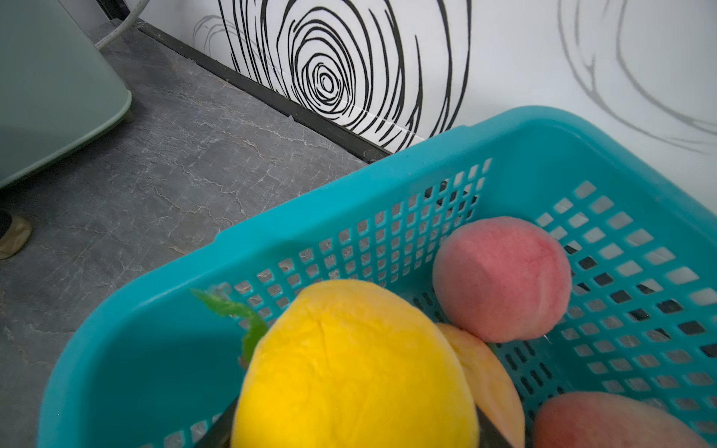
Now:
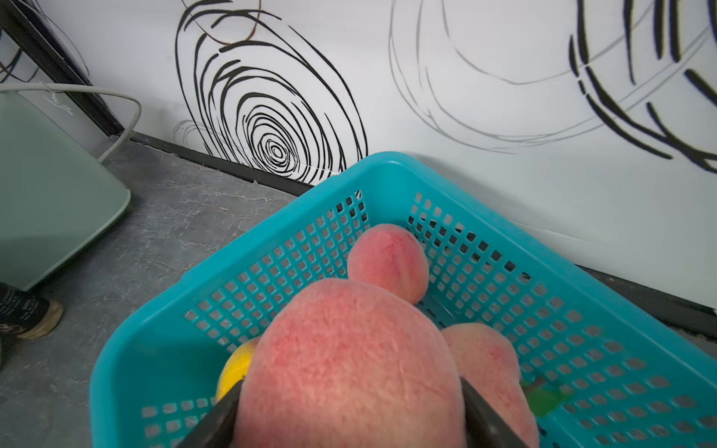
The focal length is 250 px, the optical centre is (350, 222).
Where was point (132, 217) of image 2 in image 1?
[130, 129]
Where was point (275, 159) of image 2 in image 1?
[322, 93]
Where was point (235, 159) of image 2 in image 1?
[268, 83]
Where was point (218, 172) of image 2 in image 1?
[246, 95]
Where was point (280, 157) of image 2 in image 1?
[329, 91]
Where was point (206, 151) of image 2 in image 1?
[232, 65]
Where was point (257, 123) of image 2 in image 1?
[309, 36]
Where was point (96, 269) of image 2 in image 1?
[78, 187]
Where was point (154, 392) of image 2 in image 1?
[132, 429]
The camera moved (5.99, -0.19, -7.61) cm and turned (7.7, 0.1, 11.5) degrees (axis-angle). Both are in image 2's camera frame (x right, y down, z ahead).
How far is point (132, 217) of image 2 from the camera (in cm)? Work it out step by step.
In image 1: (130, 129)
Lens distortion: small
With the camera's turn undone = (130, 129) rotated by (-7.7, -0.1, -11.5) degrees = (125, 209)
Parallax in y = 209 - 217 = -8 px, too small to triangulate
Depth by eye: about 36.8 cm
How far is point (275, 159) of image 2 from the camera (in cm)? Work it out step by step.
In image 1: (322, 93)
Lens distortion: small, but non-square pixels can throw off triangulation
Depth by eye: about 40.1 cm
